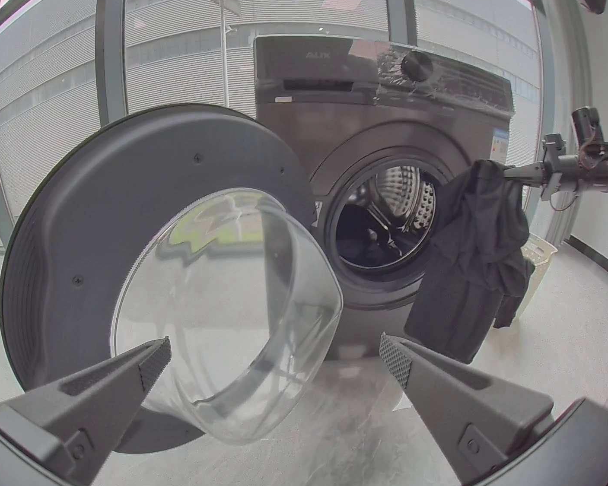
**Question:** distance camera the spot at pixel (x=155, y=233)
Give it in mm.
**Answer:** 147

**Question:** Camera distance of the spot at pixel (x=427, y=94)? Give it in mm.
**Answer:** 340

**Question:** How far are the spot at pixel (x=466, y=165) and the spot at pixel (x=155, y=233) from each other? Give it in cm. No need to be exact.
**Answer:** 57

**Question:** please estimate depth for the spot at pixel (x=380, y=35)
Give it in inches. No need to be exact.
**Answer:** 33

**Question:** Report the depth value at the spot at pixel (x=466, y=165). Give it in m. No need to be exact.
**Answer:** 0.43

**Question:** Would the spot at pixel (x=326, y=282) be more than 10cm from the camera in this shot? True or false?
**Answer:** true

